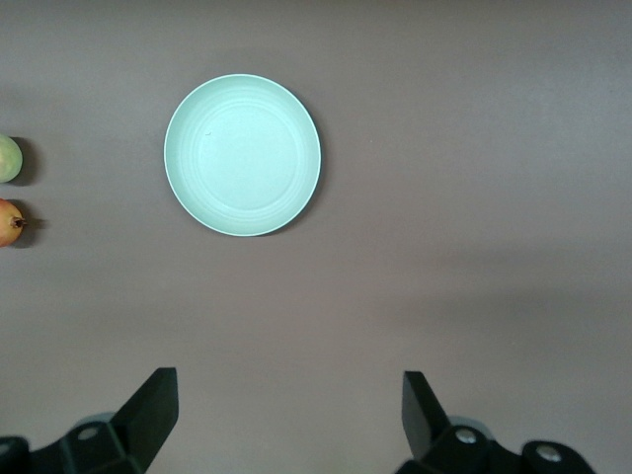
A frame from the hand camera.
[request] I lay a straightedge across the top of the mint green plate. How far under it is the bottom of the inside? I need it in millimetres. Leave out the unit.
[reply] 16
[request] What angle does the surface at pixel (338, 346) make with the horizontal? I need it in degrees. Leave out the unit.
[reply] 0
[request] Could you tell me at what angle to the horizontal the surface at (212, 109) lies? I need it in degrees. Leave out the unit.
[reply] 13
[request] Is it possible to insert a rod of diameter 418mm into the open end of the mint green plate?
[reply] No.
